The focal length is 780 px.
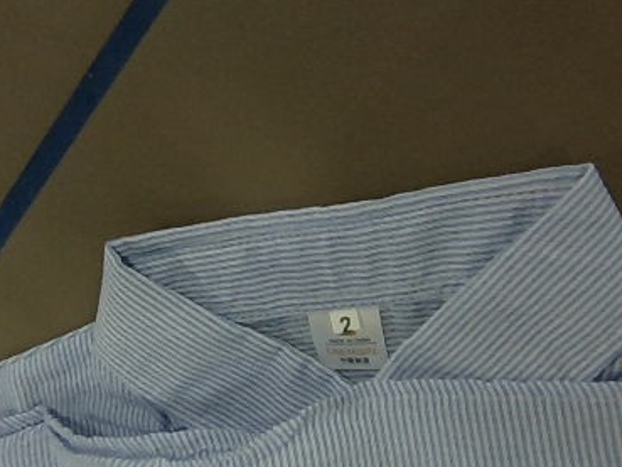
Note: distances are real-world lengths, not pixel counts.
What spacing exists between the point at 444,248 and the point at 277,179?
61 millimetres

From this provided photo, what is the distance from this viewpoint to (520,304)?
0.805ft

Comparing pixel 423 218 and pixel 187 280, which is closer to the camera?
pixel 423 218

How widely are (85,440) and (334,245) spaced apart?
0.119 meters

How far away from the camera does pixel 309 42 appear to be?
0.257 m

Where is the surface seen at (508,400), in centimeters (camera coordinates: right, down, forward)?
(6.1, 5.2, 24.9)

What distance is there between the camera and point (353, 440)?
25.9 cm

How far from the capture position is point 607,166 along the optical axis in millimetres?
248

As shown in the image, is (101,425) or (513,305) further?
(101,425)

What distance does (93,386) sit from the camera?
0.295 m

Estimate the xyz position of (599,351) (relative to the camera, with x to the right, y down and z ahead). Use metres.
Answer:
(0.086, 0.036, 0.243)

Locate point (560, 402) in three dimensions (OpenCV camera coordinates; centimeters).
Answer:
(7.6, 5.2, 24.7)

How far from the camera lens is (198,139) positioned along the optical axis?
271mm

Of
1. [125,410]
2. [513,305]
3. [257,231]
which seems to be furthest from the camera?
[125,410]

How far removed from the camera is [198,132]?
0.889 feet

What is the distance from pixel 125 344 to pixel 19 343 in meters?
0.049

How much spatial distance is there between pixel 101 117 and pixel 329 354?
0.117 metres

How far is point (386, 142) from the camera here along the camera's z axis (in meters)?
0.259

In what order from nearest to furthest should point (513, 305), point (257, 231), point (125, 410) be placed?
point (513, 305) → point (257, 231) → point (125, 410)

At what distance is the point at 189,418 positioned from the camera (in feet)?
0.957

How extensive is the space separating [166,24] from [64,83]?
0.044 metres

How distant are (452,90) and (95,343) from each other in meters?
0.158

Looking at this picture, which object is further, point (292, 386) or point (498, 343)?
point (292, 386)
